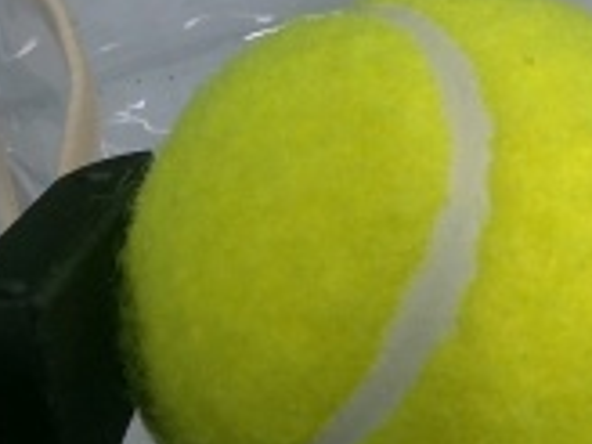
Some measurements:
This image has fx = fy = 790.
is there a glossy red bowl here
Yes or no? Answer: No.
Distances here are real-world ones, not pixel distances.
Distance of pixel <124, 366> relative to pixel <337, 120>? A rough figure will do. Answer: 38 mm.
Find a ball. Give the pixel, then the depth in mm. Answer: <442, 312>, 61 mm
If I'm looking through this camera, how far away is pixel <564, 92>? A rough figure will do. Answer: 70 mm.
